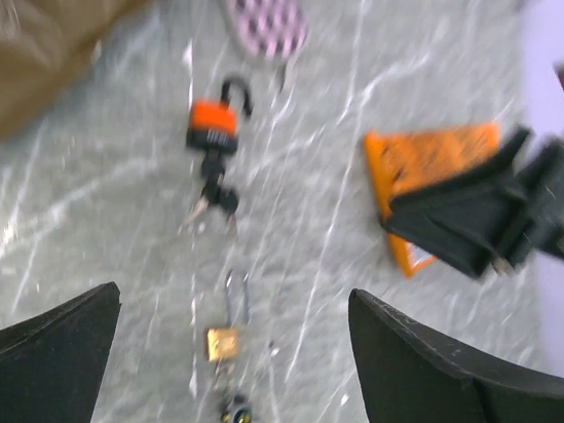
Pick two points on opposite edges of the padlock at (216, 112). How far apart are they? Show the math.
Real size ≈ 4.2 cm
Endpoints: (192, 105), (236, 119)
Apparent size = √((236 − 192)² + (119 − 105)²) = 46 px
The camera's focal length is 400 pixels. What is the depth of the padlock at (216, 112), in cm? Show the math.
Distance = focal length × real size / apparent size = 400 × 4.2 / 46 = 36.5 cm
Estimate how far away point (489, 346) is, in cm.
57.9
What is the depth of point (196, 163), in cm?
37.5
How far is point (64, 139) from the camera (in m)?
0.320
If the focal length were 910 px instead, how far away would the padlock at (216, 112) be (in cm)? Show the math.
Distance = focal length × real size / apparent size = 910 × 4.2 / 46 = 83.1 cm
